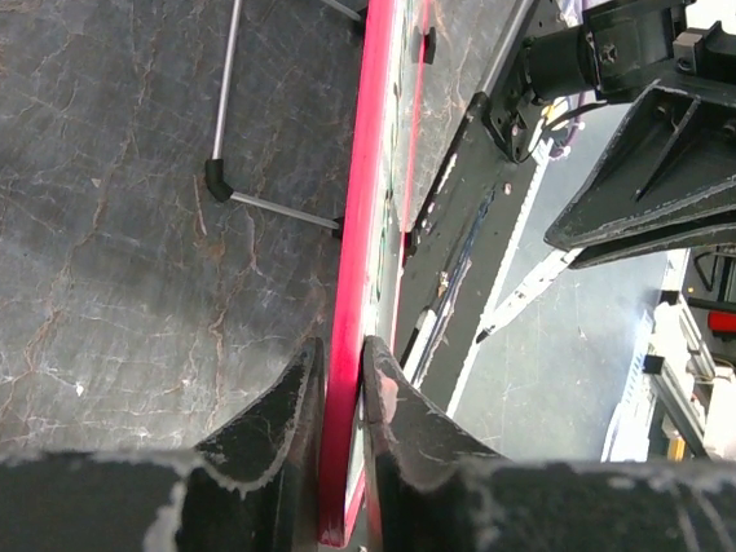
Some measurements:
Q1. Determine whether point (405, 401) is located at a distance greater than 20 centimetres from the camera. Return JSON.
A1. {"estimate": false}

